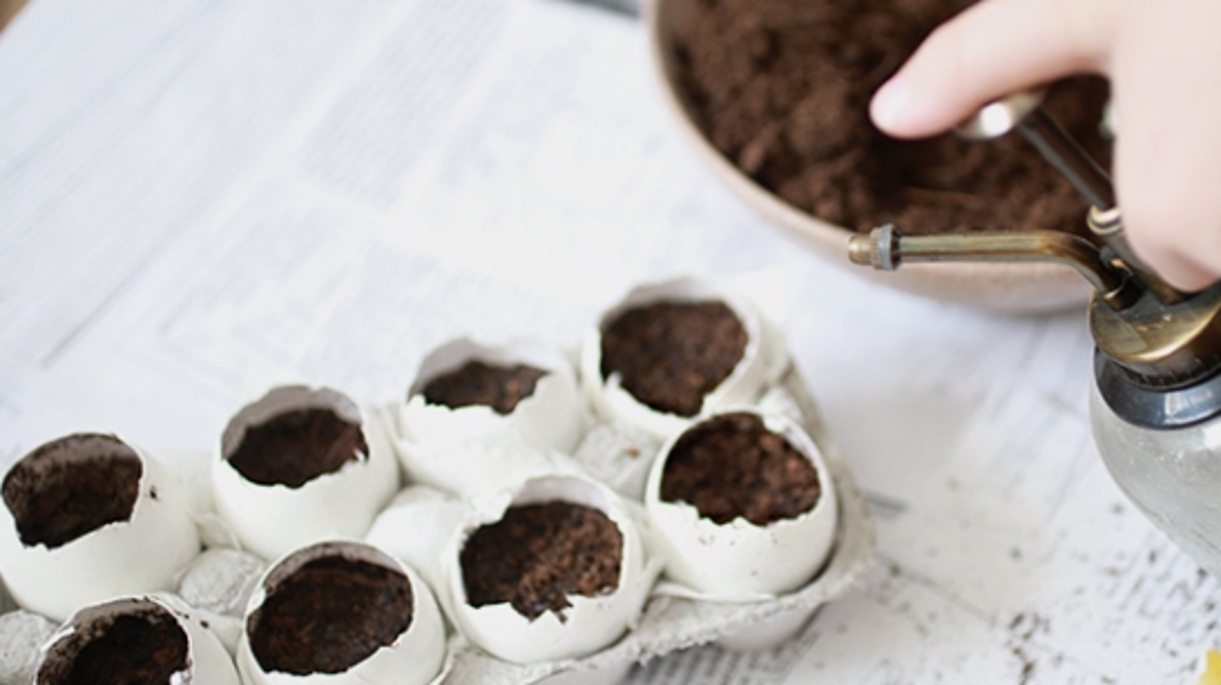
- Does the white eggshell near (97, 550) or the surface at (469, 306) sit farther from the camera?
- the surface at (469, 306)
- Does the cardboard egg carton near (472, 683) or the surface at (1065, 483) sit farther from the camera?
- the surface at (1065, 483)
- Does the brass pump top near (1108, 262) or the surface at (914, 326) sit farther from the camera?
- the surface at (914, 326)
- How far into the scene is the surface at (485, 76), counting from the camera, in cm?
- 59.8 cm
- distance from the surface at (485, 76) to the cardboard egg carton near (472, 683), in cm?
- 23.7 cm
